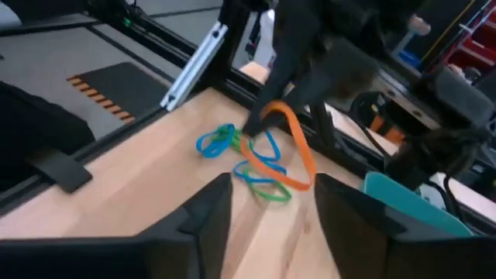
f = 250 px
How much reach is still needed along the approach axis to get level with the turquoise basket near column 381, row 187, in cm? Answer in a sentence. The along-axis distance from the fingertips to the turquoise basket near column 381, row 187 works out to 19.9 centimetres.
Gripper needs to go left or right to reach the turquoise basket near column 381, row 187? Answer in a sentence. For alignment with the turquoise basket near column 381, row 187, the direction of travel is right.
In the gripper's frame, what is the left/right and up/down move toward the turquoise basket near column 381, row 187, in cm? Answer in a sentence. Aligning the claw with the turquoise basket near column 381, row 187 in gripper coordinates takes 16.8 centimetres right and 12.1 centimetres down.
